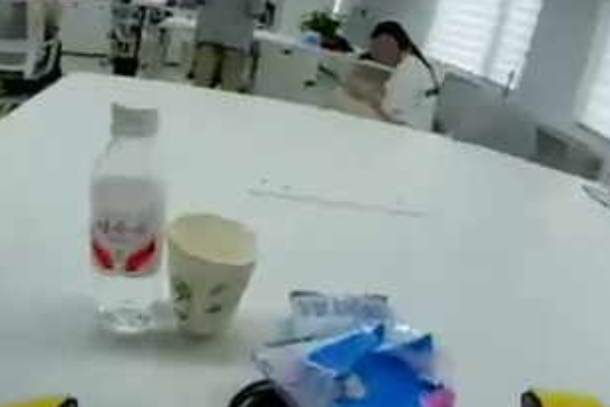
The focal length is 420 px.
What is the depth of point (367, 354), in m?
0.29
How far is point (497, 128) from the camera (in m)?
1.90
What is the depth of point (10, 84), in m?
2.50
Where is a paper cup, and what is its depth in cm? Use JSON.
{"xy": [212, 252], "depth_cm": 30.9}
